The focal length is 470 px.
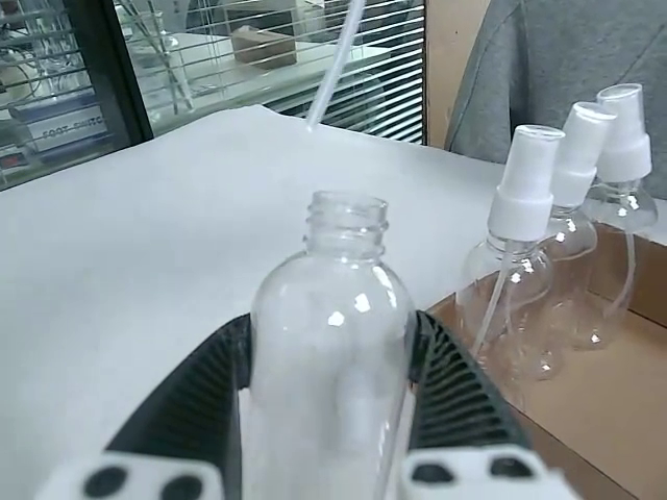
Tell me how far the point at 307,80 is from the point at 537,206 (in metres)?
0.861

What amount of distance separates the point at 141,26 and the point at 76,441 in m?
0.674

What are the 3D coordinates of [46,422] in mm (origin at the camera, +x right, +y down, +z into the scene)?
(-169, 97, 266)

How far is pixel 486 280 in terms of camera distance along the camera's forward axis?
0.203 metres

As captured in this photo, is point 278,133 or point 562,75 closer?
point 562,75

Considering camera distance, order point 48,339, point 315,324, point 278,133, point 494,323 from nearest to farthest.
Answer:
point 315,324, point 494,323, point 48,339, point 278,133

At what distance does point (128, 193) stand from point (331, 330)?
46.8cm

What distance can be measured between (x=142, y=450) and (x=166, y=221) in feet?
1.337

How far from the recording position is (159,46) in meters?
0.758

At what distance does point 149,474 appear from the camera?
7.0 cm

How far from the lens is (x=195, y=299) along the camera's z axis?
0.350m

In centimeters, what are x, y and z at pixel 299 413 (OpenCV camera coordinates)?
(-1.2, 4.2, 12.2)

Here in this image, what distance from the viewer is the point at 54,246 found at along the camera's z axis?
43.2 centimetres

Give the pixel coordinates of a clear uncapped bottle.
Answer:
(329, 302)

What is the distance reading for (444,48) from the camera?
104.2cm

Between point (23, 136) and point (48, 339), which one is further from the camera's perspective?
point (23, 136)

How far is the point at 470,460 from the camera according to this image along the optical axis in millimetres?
75

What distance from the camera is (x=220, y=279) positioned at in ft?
1.210
